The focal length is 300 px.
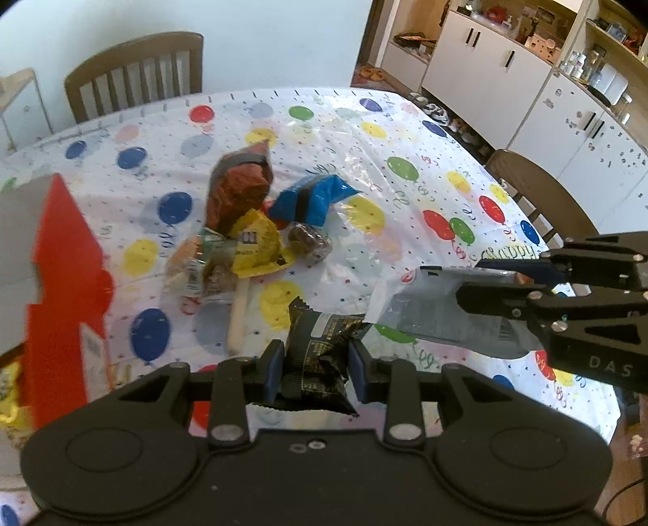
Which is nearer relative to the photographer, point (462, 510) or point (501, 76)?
point (462, 510)

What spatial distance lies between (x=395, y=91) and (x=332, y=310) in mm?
2672

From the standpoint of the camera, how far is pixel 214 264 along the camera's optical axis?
0.23 m

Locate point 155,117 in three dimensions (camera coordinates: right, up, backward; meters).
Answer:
(-0.244, 0.238, -0.361)

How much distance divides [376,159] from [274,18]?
0.87 metres

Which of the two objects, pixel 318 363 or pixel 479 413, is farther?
pixel 318 363

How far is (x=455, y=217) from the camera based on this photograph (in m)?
0.34

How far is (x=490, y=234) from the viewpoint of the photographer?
34.1 centimetres

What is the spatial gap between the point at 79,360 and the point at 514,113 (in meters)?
2.20

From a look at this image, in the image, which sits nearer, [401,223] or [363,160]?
[401,223]

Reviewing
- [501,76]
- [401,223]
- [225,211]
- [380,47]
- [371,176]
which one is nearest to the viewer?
[225,211]

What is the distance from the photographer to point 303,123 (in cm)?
39.8

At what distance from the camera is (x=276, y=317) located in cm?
23.8

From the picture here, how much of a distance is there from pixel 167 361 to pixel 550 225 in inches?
27.32

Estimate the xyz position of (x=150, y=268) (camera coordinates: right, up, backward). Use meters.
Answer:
(-0.149, 0.006, -0.240)

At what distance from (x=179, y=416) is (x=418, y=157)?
1.428 ft

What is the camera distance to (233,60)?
2.790 feet

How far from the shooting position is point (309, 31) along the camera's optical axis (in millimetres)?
848

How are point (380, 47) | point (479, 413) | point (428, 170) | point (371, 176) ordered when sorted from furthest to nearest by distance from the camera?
point (380, 47)
point (428, 170)
point (371, 176)
point (479, 413)

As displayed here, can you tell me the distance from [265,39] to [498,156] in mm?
883

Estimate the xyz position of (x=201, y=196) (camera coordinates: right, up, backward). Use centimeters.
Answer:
(-12.2, 8.3, -29.3)

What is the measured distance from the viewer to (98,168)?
0.967 feet

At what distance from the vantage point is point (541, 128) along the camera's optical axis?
4.216 feet
